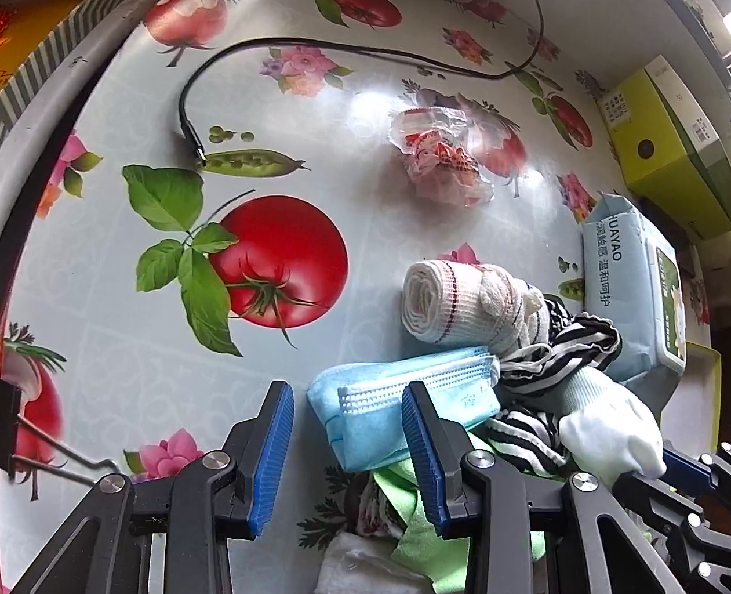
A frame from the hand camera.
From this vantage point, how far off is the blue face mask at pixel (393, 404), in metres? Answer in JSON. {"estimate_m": 0.122}
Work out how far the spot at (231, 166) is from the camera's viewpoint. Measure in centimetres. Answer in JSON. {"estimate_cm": 16.9}
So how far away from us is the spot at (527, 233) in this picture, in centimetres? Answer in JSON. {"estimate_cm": 23.3}
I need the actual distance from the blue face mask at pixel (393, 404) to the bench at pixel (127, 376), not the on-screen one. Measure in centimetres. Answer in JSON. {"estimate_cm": 11.9}
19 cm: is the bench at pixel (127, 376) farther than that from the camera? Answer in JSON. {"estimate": false}
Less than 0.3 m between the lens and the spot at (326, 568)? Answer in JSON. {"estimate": true}
